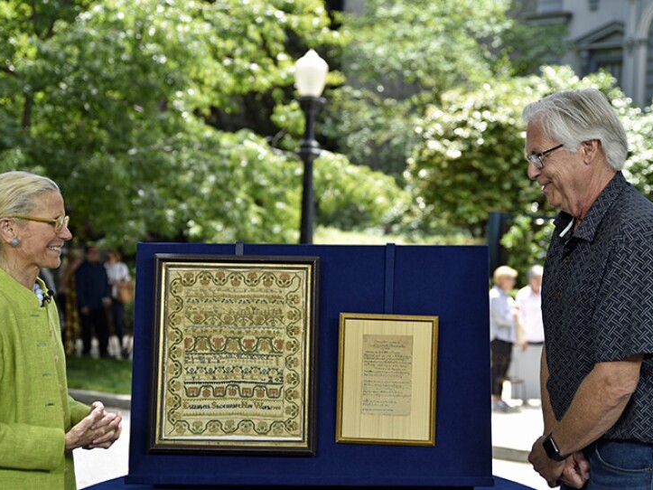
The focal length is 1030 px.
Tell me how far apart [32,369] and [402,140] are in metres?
26.3

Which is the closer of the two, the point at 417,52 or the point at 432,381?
the point at 432,381

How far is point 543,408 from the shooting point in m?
3.31

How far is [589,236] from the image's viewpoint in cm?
293

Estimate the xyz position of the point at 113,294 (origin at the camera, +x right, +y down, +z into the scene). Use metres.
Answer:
(-3.70, 0.86, 17.94)

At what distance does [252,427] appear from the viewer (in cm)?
311

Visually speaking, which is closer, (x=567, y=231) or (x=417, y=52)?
(x=567, y=231)

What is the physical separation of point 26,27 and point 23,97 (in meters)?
1.14

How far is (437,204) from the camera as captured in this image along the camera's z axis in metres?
21.7

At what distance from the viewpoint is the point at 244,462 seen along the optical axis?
3107mm

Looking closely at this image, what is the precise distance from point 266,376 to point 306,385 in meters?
0.12

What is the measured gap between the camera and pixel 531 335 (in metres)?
13.5

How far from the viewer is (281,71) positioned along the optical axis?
1792cm

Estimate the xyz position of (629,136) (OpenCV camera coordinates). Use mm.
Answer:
(5946, -2132, 20268)

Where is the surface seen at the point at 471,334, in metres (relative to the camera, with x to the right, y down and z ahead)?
(0.44, 0.27, 3.16)

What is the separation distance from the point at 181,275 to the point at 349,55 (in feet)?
87.5

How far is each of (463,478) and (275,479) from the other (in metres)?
0.56

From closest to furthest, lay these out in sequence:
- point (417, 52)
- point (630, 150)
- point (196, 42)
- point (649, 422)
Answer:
point (649, 422) < point (196, 42) < point (630, 150) < point (417, 52)

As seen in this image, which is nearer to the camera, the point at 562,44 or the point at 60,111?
the point at 60,111

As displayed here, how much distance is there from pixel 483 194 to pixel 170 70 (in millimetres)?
7970

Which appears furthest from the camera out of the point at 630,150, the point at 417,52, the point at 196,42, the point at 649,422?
the point at 417,52

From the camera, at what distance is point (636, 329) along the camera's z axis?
2.76 m

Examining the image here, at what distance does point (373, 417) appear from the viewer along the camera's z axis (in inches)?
123
